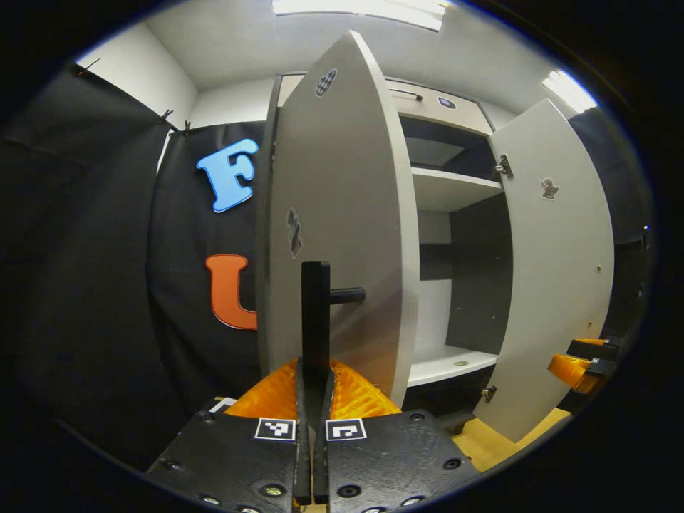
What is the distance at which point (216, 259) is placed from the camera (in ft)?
2.629

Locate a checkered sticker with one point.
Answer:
(325, 82)

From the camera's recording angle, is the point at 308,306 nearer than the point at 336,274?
Yes

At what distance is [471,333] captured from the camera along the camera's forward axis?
545mm

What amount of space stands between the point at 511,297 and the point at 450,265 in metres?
0.257

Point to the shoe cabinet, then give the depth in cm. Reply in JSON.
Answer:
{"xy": [434, 114], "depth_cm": 36.7}

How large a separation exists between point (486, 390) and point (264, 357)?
0.565 metres

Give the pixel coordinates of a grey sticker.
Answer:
(293,232)

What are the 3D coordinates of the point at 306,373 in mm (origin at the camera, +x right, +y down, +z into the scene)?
(-19, 77, 114)

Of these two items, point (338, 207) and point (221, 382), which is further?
point (221, 382)

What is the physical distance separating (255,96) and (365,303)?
1349 millimetres

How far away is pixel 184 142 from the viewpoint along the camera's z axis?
2.547 feet

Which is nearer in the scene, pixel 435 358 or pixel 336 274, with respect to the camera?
pixel 336 274

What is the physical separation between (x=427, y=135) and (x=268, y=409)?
60.4cm

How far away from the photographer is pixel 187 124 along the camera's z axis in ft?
2.561

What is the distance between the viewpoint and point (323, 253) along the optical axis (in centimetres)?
19.7

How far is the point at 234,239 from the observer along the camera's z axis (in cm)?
82.4

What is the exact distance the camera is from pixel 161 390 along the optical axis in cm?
62.7

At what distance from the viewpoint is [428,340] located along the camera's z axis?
2.082 feet

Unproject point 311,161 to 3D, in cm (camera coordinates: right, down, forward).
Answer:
(-3.0, -11.5, 22.2)
